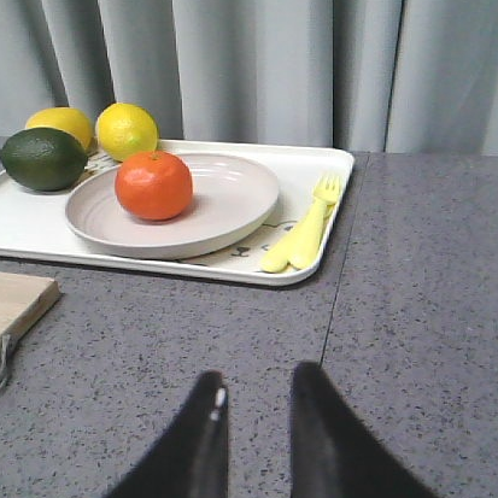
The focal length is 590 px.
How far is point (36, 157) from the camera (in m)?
0.595
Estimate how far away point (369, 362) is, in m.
0.380
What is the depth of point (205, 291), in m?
0.462
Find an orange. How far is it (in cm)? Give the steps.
Location: (154, 183)
Edge pixels: (115, 185), (192, 185)
Size in the image = 192 - 115 = 77 px
Physical size ≈ 6.9 cm
Distance from the camera = focal length · physical size / size in the image = 590 · 6.9 / 77 = 52.9 cm
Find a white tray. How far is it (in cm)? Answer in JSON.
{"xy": [1, 220], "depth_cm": 58.1}
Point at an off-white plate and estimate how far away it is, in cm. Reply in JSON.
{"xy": [235, 189], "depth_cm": 60.8}
